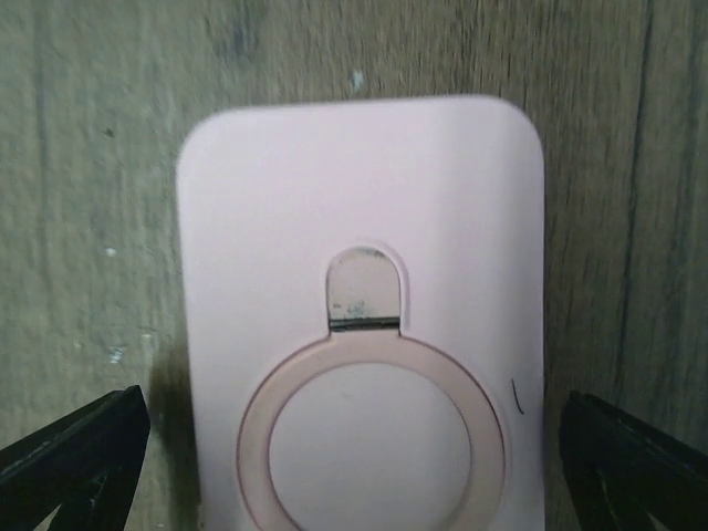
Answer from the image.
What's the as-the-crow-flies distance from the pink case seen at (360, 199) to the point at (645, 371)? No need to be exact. 8 cm
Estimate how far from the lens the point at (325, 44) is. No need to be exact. 10 cm
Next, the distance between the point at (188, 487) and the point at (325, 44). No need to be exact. 11 cm
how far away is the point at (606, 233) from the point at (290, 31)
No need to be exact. 9 cm
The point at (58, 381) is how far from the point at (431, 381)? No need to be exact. 9 cm
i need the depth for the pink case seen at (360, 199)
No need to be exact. 9 cm
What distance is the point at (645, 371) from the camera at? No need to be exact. 10 cm
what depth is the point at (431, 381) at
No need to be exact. 9 cm
